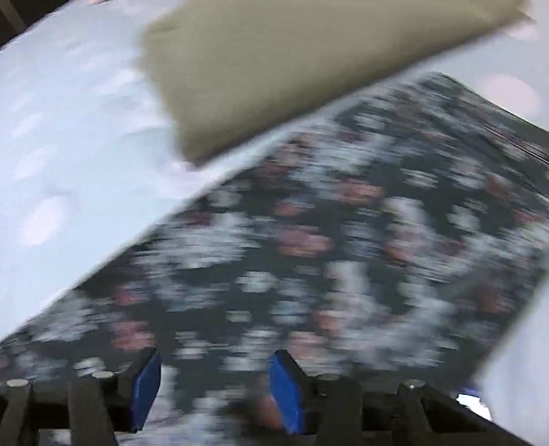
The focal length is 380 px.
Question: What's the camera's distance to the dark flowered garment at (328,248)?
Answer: 26.6 cm.

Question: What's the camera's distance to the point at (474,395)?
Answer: 19.8 cm.

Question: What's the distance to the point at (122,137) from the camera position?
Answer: 44.0 cm.

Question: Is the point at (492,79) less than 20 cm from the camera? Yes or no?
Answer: No.

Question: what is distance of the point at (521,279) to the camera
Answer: 22.0 cm.

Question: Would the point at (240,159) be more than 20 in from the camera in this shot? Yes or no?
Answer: No.

